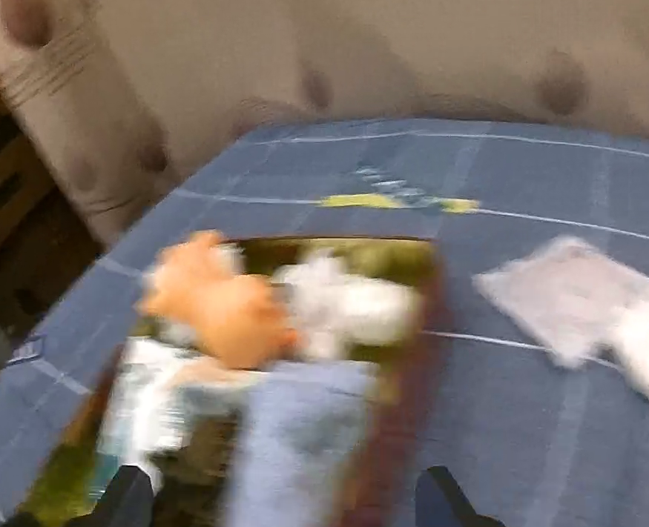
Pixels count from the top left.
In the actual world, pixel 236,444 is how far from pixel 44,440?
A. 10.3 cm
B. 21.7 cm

B.

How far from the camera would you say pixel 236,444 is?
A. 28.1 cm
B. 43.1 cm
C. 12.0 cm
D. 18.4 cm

D.

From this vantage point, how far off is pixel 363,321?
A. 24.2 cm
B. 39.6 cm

A.

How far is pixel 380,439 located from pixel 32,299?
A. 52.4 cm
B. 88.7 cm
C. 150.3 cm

B.

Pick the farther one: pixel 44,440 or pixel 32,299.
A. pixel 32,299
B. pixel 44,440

A.

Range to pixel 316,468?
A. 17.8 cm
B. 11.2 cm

A.

